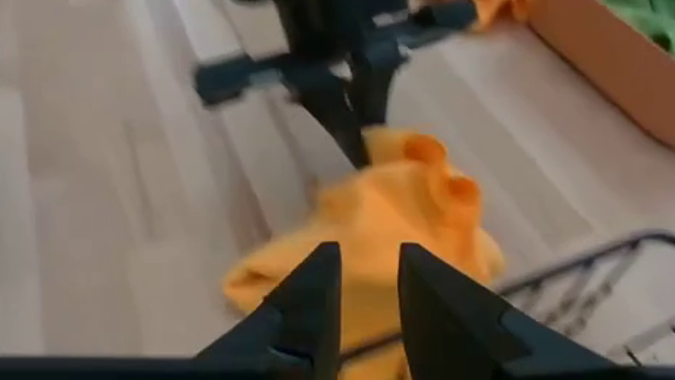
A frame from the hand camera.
The surface at (541,268) sits 0.341 m from the camera.
Between the surface at (449,123) and the surface at (382,116), the object deeper in the scene is the surface at (449,123).
The image puts the surface at (192,51) at a depth of 0.420 m.
